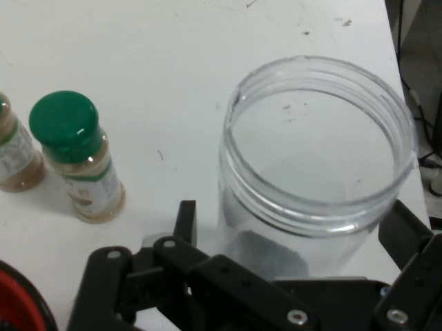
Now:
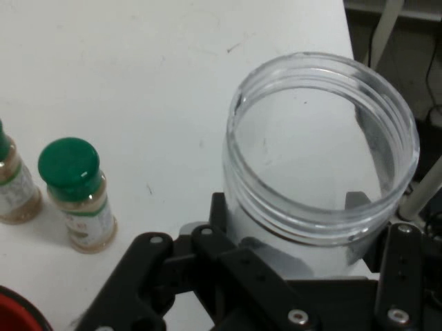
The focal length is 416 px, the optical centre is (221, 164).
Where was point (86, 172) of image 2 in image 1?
[83, 130]
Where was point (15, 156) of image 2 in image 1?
[10, 115]
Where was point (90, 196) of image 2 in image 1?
[89, 158]
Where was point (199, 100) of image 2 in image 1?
[215, 58]
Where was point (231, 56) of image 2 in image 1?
[250, 11]
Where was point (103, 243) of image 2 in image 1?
[110, 212]
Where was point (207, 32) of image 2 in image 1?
out of view
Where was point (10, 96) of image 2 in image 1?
[12, 57]
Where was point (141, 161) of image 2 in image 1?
[152, 124]
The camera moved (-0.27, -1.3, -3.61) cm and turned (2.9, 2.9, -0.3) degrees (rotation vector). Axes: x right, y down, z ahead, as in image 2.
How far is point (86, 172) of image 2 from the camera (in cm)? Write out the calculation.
Same point in image 1: (83, 130)
Lens distortion: small
Corrected for the turn = (83, 130) rotated by (-2.9, -2.9, 0.3) degrees = (60, 150)
Parallax in x = 60 - 86 = -26 px
Pixels from centre = 60 - 221 = -161 px
Depth = (focal length * move right - pixels from centre * move ahead) / parallax = (416 * (-0.27) - (-161) * (-3.61)) / (-26) = (-112.32 - 581.21) / (-26) = -693.53 / (-26) = 26.7 cm
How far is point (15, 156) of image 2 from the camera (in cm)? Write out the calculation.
Same point in image 1: (10, 115)
Lens distortion: small
Corrected for the turn = (10, 115) rotated by (-2.9, -2.9, 0.3) degrees = (-16, 134)
Parallax in x = -16 - 15 = -31 px
Pixels from centre = -16 - 221 = -237 px
Depth = (focal length * move right - pixels from centre * move ahead) / parallax = (416 * (-0.27) - (-237) * (-3.61)) / (-31) = (-112.32 - 855.57) / (-31) = -967.89 / (-31) = 31.2 cm
